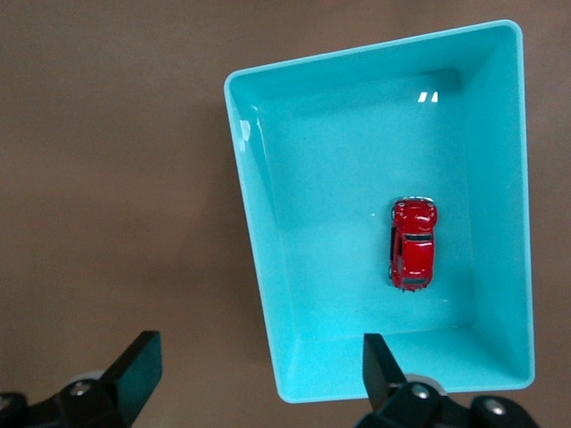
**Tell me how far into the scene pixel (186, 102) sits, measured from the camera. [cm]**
39.7

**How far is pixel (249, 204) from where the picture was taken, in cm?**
31.8

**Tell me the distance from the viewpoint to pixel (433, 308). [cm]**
41.5

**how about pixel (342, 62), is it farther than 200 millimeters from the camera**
Yes.

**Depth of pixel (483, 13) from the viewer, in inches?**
13.8

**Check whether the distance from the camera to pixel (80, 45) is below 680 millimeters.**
Yes.

